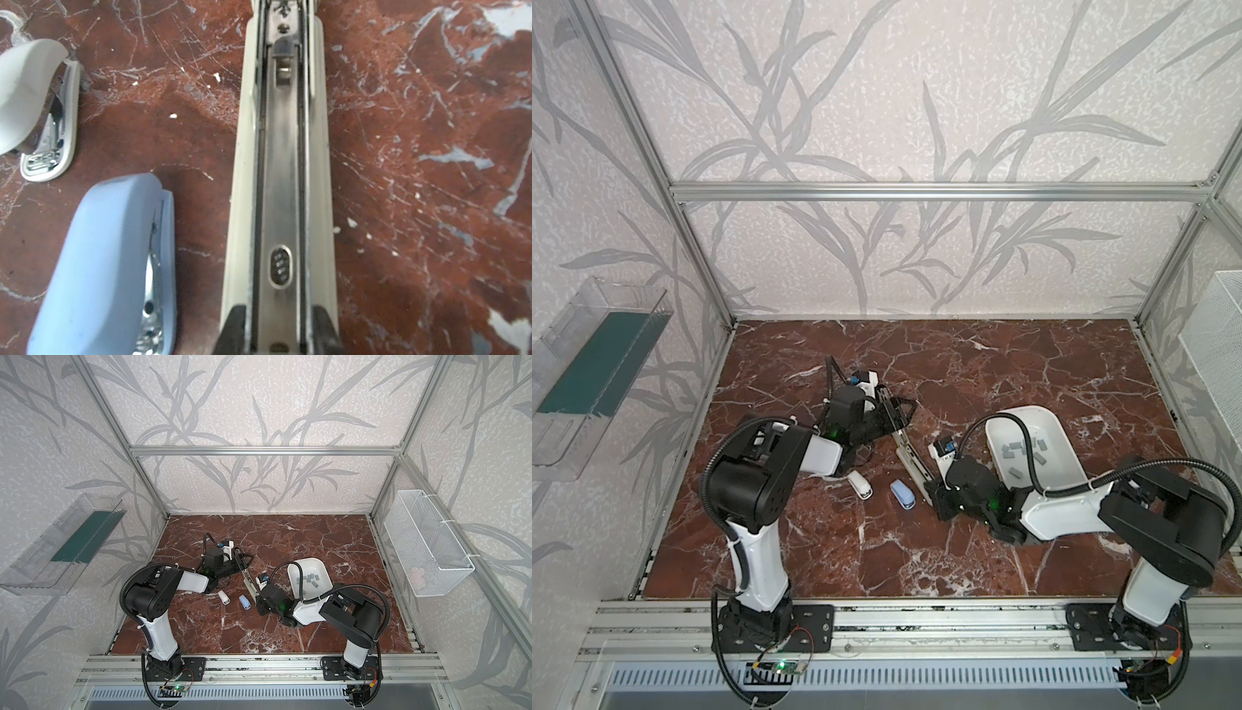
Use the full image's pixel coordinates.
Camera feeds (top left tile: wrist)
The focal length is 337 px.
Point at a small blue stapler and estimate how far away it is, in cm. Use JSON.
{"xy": [103, 282], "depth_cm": 9.6}
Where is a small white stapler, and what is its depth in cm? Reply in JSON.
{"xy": [15, 107], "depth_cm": 13.8}
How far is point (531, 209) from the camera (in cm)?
10.3
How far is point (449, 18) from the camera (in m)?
0.133
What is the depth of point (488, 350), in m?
0.094
